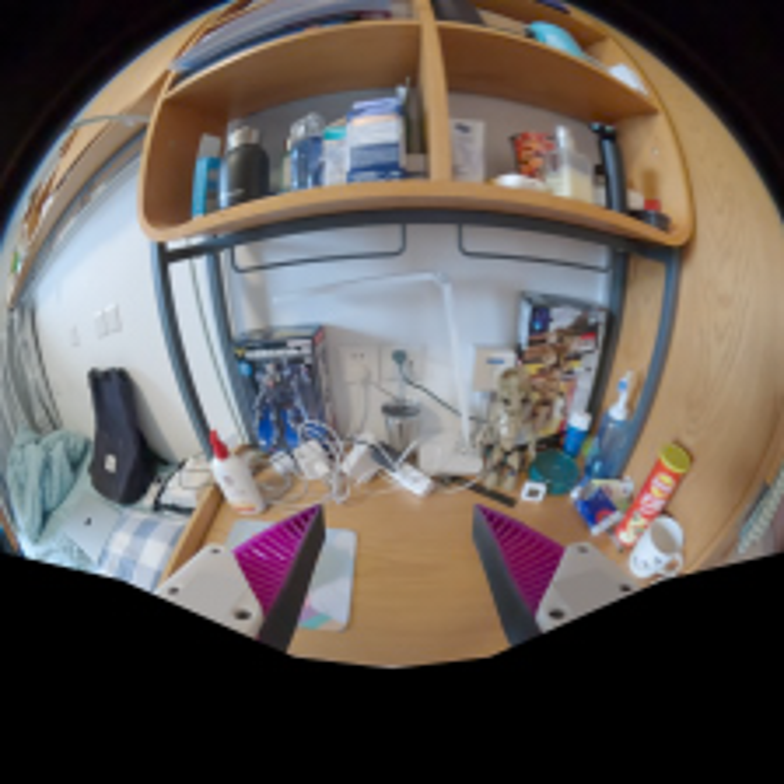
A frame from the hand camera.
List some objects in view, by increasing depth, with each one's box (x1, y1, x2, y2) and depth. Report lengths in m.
clear blue bottle: [290, 112, 326, 189], 0.270 m
black thermos bottle: [217, 126, 270, 210], 0.280 m
clear blue bottle: [584, 371, 634, 480], 0.507 m
white power strip: [388, 462, 434, 497], 0.589 m
blue model kit box: [234, 326, 336, 455], 0.600 m
white desk lamp: [273, 273, 483, 476], 0.662 m

